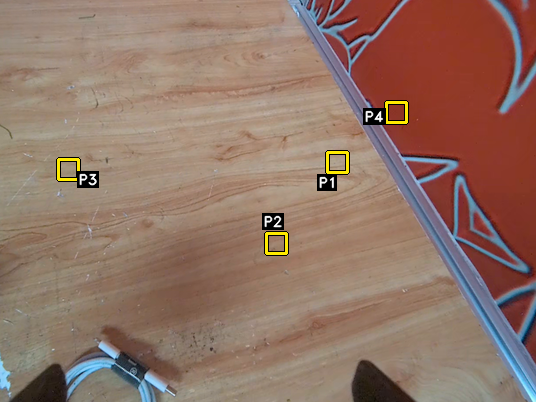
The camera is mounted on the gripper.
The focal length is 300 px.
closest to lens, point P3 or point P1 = Point P3
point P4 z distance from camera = 42.2 cm
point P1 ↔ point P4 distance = 13.9 cm
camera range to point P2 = 27.0 cm
